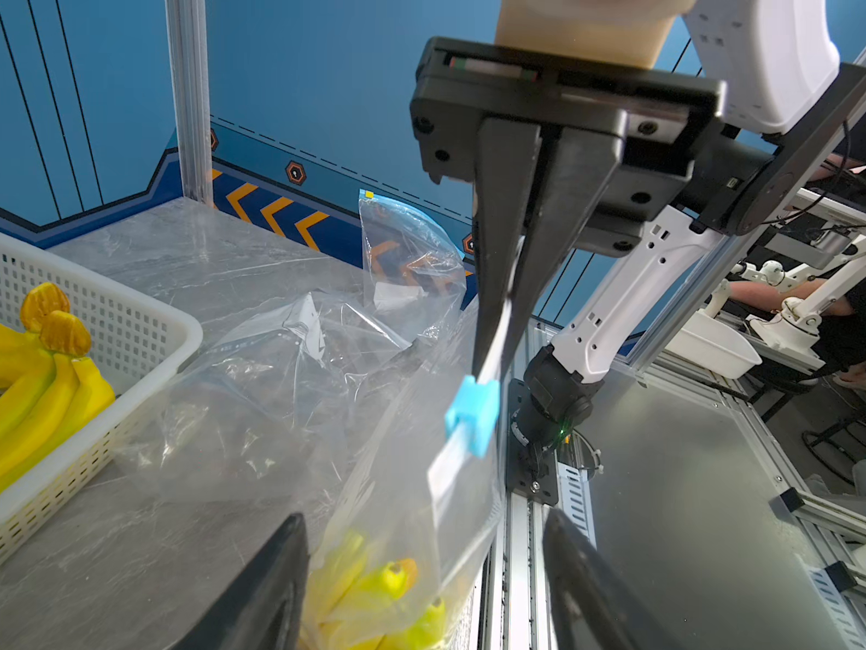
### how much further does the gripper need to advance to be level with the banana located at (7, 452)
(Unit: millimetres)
163 mm.

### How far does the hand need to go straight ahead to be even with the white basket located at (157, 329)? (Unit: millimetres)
287 mm.

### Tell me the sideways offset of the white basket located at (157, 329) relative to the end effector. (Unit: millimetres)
291 mm to the left.

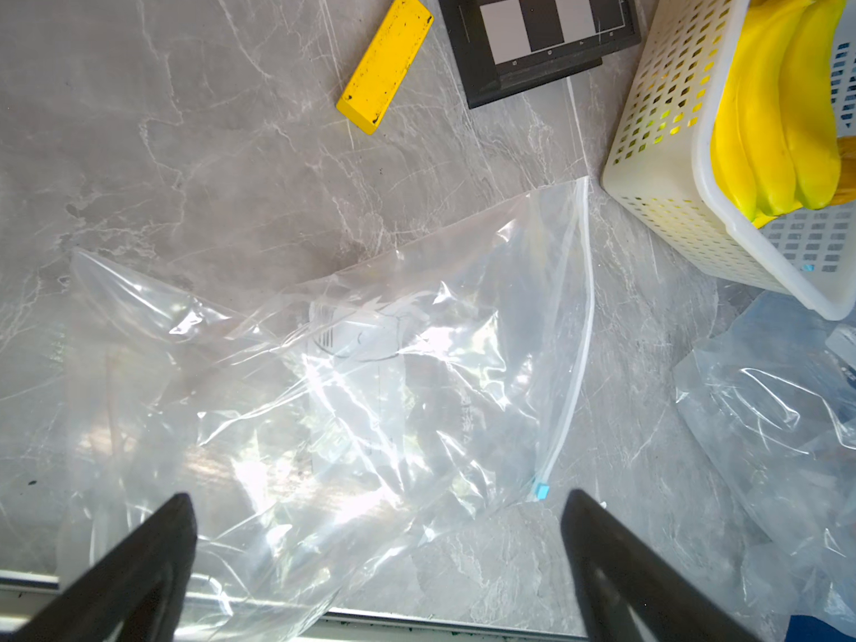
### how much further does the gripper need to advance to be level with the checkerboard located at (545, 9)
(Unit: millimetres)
272 mm.

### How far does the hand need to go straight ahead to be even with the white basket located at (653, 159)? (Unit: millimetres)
236 mm.

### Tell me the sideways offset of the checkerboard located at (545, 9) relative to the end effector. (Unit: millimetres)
119 mm to the right.

